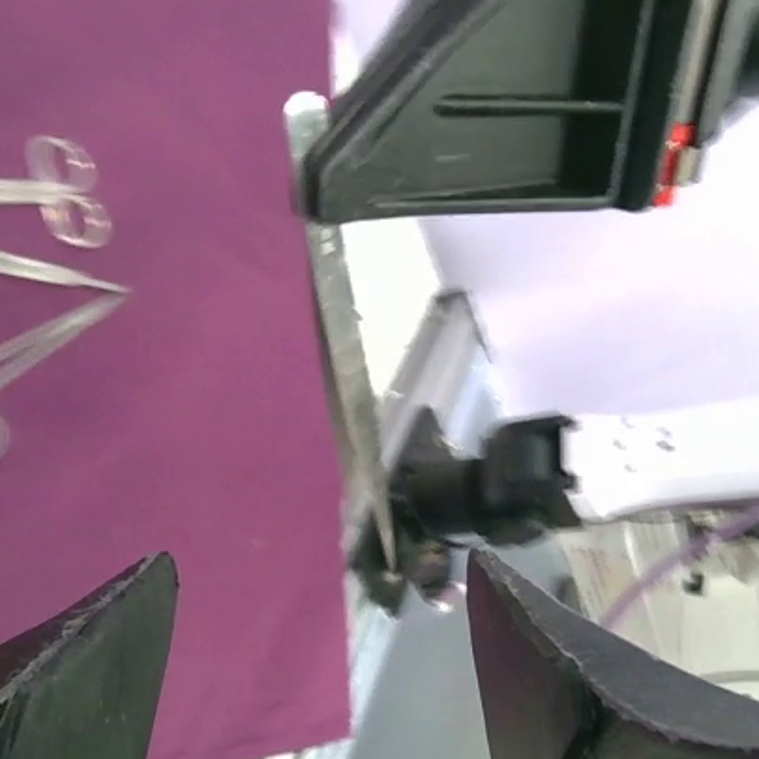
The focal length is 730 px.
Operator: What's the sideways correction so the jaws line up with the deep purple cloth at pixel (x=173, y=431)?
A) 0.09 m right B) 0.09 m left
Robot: B
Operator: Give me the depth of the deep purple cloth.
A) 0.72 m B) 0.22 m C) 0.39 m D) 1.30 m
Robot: C
